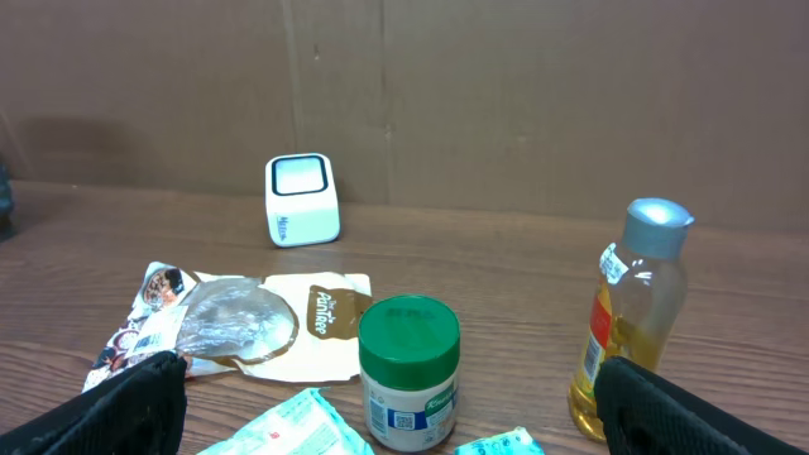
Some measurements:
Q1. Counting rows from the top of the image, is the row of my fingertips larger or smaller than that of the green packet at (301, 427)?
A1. smaller

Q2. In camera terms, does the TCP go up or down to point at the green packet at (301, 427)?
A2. down

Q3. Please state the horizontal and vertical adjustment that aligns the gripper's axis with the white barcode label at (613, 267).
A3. 12.7 centimetres to the right / 5.3 centimetres down

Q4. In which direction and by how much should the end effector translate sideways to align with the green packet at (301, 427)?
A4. 6.4 centimetres to the left

